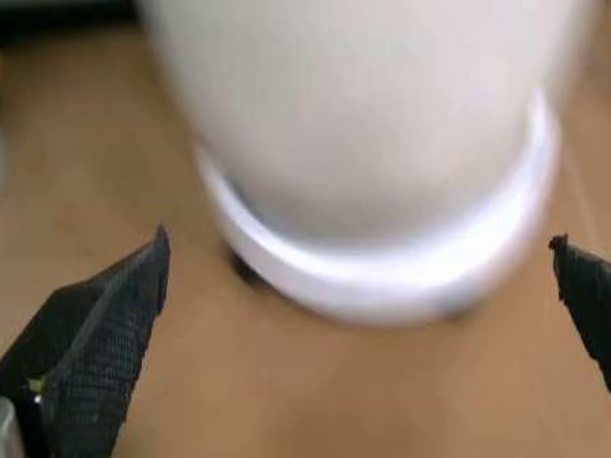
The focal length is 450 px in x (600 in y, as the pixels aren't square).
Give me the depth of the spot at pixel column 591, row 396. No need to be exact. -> Roughly 402 mm.
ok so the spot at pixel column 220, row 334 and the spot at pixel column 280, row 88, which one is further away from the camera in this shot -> The spot at pixel column 220, row 334.
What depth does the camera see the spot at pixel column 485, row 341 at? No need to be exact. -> Roughly 443 mm.
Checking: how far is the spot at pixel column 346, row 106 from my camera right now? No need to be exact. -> Roughly 301 mm.
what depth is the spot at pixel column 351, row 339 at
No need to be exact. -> Roughly 464 mm.
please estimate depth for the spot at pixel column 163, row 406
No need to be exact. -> Roughly 456 mm.
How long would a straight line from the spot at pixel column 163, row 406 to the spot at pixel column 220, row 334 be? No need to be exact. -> Roughly 81 mm.
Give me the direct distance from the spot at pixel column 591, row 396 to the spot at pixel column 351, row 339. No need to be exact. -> Roughly 230 mm.
